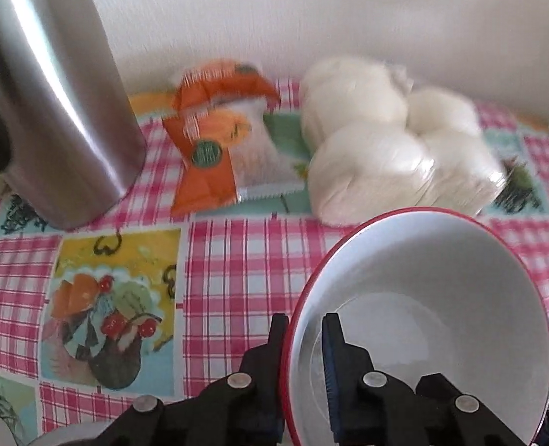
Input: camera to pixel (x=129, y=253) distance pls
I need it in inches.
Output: ~8.0 inches
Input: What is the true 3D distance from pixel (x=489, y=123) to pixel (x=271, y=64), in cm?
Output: ~27.0 centimeters
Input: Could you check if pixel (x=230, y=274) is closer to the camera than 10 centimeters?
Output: no
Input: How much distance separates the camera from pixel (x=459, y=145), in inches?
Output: ~6.5 inches
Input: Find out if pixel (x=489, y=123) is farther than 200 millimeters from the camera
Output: yes
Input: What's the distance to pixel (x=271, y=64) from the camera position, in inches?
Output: ~12.6 inches
